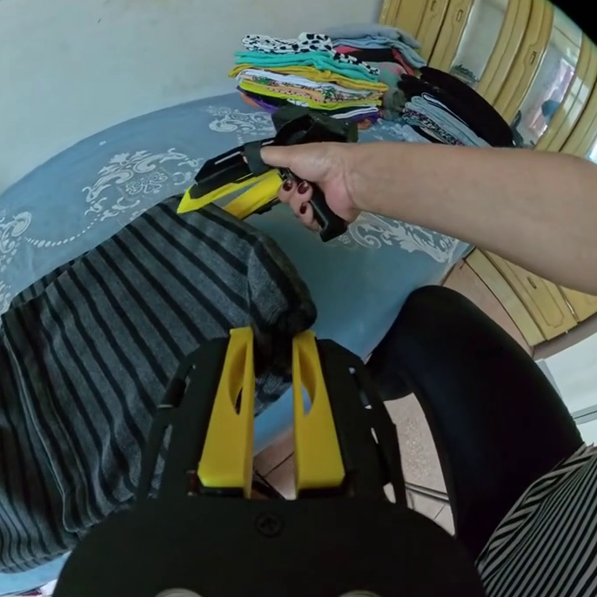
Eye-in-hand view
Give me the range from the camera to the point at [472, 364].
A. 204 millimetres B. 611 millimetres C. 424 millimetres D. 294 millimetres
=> D.
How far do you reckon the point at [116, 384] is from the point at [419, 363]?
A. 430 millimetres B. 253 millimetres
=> A.
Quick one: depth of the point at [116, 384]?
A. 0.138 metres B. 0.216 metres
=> B.
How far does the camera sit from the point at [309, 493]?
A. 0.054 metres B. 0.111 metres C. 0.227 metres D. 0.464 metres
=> A.
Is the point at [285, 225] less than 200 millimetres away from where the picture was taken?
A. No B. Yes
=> A.
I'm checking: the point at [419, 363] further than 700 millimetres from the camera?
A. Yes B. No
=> B.
